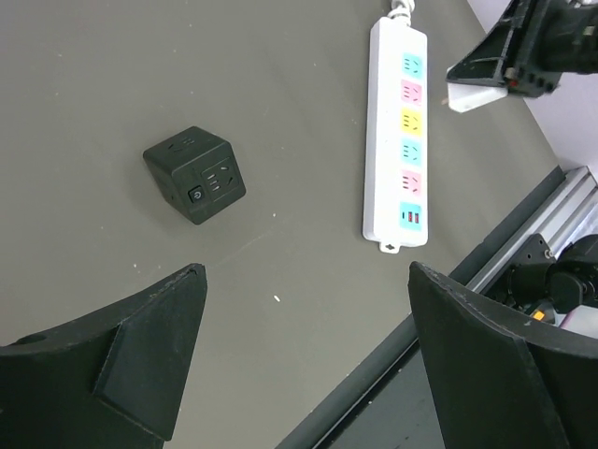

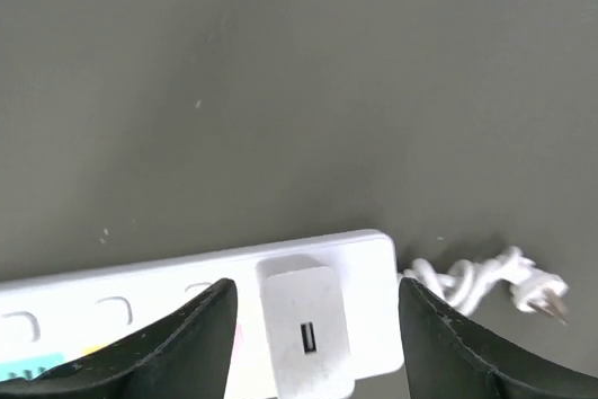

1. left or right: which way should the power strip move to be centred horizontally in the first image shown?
Left
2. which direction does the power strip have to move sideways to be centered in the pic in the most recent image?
Right
